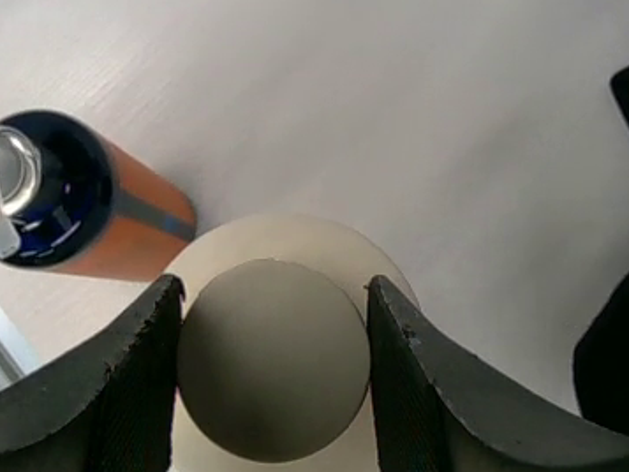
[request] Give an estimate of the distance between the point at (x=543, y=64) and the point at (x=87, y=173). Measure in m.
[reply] ~0.245 metres
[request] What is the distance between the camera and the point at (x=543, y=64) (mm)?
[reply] ~360 millimetres
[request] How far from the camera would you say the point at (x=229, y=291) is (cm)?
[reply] ~13.2 centimetres
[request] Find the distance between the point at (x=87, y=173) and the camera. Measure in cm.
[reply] ~23.1 centimetres
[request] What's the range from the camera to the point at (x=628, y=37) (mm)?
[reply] ~358 millimetres
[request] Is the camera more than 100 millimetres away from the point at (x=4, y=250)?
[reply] Yes
